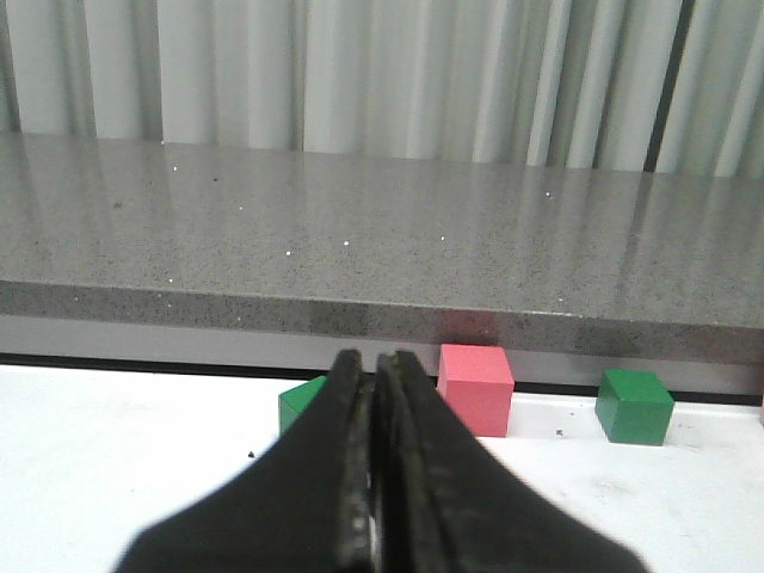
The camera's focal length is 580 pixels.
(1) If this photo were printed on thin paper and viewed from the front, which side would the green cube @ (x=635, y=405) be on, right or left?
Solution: right
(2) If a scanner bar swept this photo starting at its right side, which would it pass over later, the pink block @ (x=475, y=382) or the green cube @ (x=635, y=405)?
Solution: the pink block
